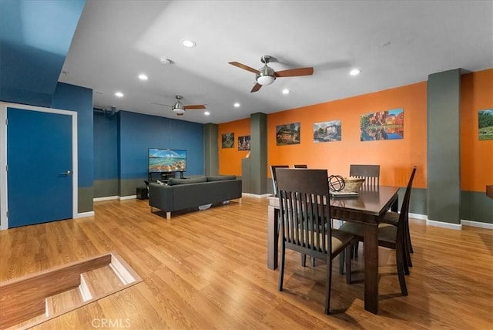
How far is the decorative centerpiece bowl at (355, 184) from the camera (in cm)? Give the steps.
Edges: (344, 181), (364, 181)
Real size ≈ 22.2 cm
Size in pixels = 364 − 344 = 20 px
Focal length ≈ 200 px
Depth = focal length × real size / size in pixels = 200 × 22.2 / 20 = 222.0 cm
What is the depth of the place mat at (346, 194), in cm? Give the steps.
Edges: (330, 194), (358, 194)
Real size ≈ 28.7 cm
Size in pixels = 358 − 330 = 28 px
Depth = focal length × real size / size in pixels = 200 × 28.7 / 28 = 205.0 cm
